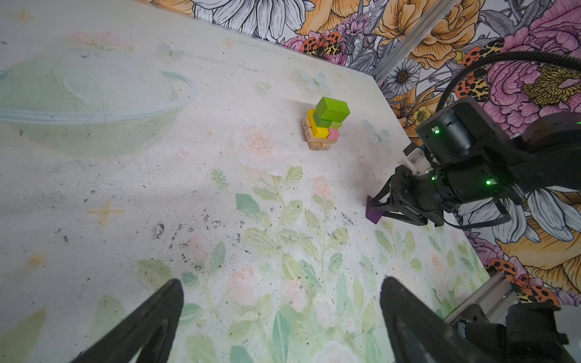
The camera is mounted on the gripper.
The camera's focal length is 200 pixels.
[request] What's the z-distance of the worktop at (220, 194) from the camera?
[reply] 311 millimeters
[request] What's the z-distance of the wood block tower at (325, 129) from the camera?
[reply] 433 millimeters
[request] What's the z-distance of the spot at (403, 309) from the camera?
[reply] 80 millimeters
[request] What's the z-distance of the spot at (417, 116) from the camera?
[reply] 743 millimeters
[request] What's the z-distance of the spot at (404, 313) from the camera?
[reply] 80 millimeters
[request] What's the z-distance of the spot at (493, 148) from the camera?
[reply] 245 millimeters
